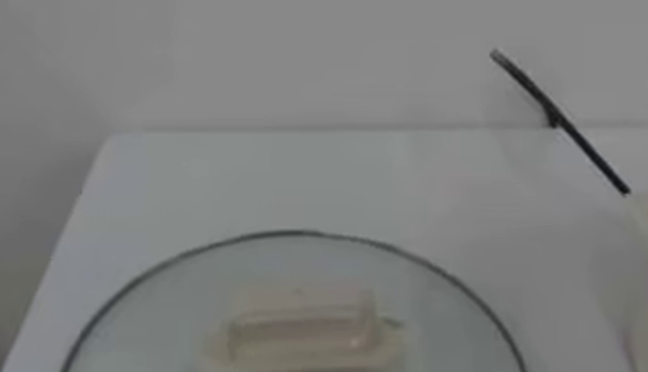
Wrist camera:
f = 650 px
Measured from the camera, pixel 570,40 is 613 millimeters away.
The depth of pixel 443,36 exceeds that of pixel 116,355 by 214 millimeters.
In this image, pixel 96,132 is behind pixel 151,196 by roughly 90 millimeters.
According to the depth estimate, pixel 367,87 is 622 millimeters from the camera.
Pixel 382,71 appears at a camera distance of 615 millimeters.
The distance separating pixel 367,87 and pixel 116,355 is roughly 349 millimeters.
